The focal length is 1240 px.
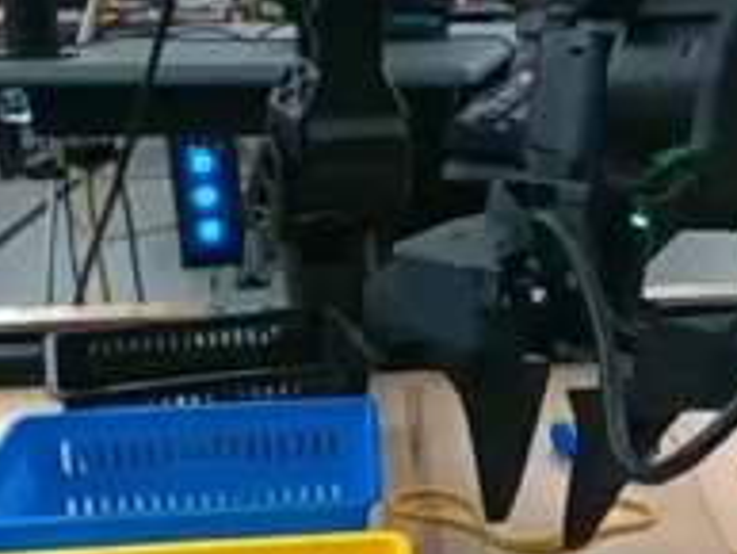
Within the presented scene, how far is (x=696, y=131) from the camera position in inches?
16.11

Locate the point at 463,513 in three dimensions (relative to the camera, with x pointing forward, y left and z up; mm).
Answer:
(558, -44, -108)

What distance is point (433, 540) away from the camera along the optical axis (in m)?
0.534

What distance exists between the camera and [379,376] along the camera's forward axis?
759mm

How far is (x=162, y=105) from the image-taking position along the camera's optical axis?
120.7cm

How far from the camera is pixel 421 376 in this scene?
751 mm

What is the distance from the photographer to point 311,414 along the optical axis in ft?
1.793

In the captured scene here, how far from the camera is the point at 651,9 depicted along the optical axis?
43.4 cm

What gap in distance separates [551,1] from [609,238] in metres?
0.094

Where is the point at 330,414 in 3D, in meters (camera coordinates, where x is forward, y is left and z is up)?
(0.546, 0.015, -0.061)

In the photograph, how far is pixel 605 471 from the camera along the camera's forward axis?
0.473 m

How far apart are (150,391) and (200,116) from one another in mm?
580

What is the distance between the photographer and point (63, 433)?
1.788 ft

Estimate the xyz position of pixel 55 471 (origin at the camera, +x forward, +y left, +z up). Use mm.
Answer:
(543, 130, -84)
